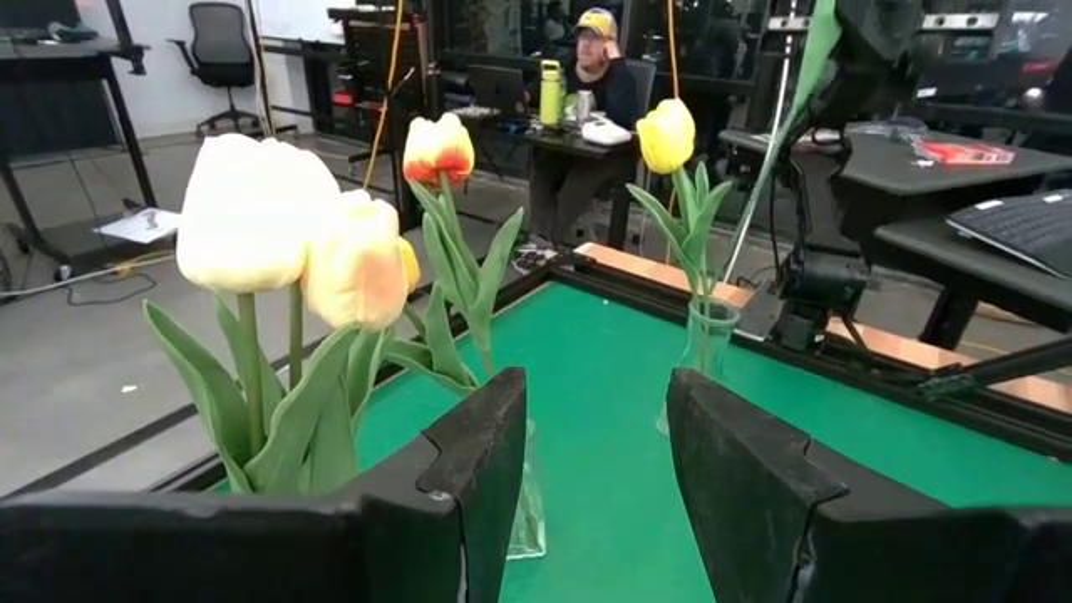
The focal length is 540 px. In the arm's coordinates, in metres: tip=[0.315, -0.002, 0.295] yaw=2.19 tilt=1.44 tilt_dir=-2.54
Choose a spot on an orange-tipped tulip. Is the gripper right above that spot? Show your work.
Orange-tipped tulip: pixel (438, 143)
Going straight down, the gripper lands: below the image
Error right in the image: about -0.071 m
Error up in the image: about 0.240 m
Image right, in the arm's axes = (cos(yaw), sin(yaw)) = (cos(2.19), sin(2.19)) = (-0.580, 0.814)
Image up, in the arm's axes = (-sin(yaw), cos(yaw)) = (-0.814, -0.580)
Move = error right * image right + error up * image up = -0.071 * (-0.580, 0.814) + 0.240 * (-0.814, -0.580) = (-0.154, -0.197) m
New position = tip + move = (0.315, -0.002) + (-0.154, -0.197) = (0.161, -0.199) m
Length of the move = sqrt((-0.154)^2 + (-0.197)^2) = 0.250 m
Lined up (within 0.02 m)? 0.250 >= 0.02, so no
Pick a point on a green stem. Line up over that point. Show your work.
Green stem: pixel (247, 304)
Going straight down, the gripper lands: below the image
Error right in the image: about -0.098 m
Error up in the image: about 0.057 m
Image right, in the arm's axes = (cos(yaw), sin(yaw)) = (cos(2.19), sin(2.19)) = (-0.580, 0.814)
Image up, in the arm's axes = (-sin(yaw), cos(yaw)) = (-0.814, -0.580)
Move = error right * image right + error up * image up = -0.098 * (-0.580, 0.814) + 0.057 * (-0.814, -0.580) = (0.010, -0.113) m
New position = tip + move = (0.315, -0.002) + (0.010, -0.113) = (0.325, -0.115) m
Length of the move = sqrt(0.010^2 + (-0.113)^2) = 0.113 m
Lined up before moving (within 0.02 m)? 0.113 >= 0.02, so no
